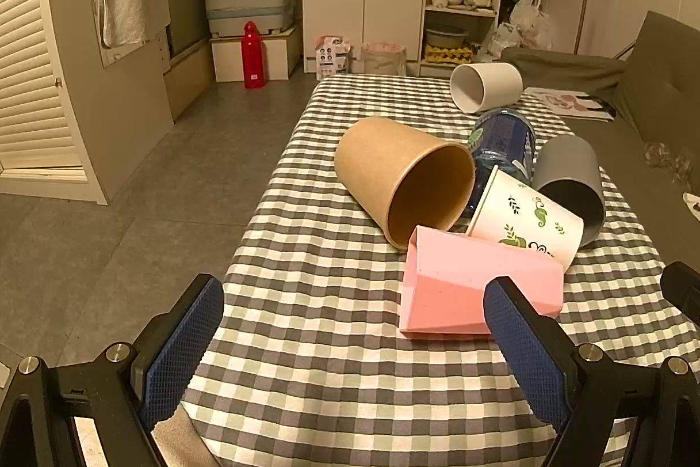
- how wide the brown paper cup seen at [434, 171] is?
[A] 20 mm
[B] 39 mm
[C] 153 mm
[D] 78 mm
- D
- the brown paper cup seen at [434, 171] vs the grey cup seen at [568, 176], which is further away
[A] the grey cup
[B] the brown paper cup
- B
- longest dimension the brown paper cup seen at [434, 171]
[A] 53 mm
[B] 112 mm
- B
